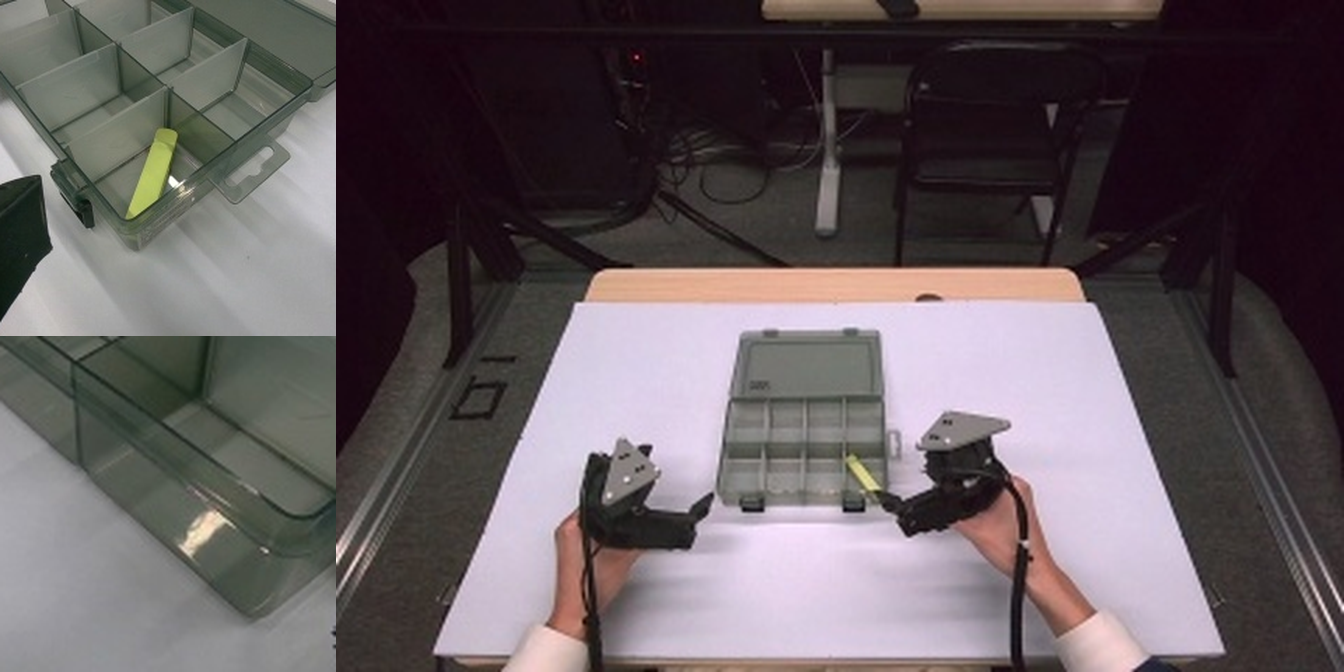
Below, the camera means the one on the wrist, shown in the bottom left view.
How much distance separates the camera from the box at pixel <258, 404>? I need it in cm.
About 17.7 cm
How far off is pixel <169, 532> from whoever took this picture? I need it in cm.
About 15.4 cm
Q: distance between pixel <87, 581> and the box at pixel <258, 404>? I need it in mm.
About 70 mm
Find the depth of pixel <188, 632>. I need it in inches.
About 5.8 in
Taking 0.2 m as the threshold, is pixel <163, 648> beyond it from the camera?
No
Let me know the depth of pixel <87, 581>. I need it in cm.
About 15.2 cm
